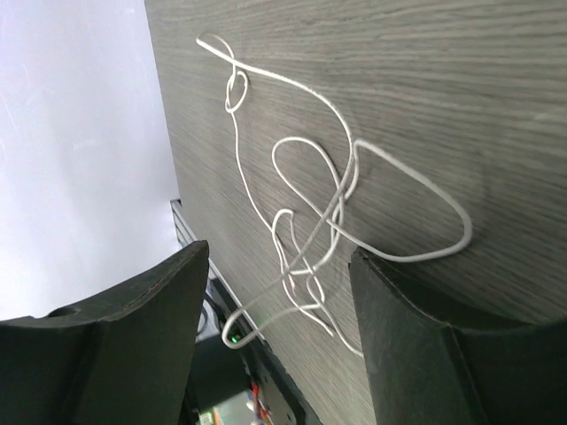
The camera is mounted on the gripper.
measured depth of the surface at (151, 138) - 52.1 centimetres
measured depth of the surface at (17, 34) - 40.0 centimetres
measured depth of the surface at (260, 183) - 22.9 centimetres
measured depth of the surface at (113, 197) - 53.0 centimetres
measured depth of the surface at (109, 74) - 45.9 centimetres
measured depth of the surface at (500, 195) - 8.9 centimetres
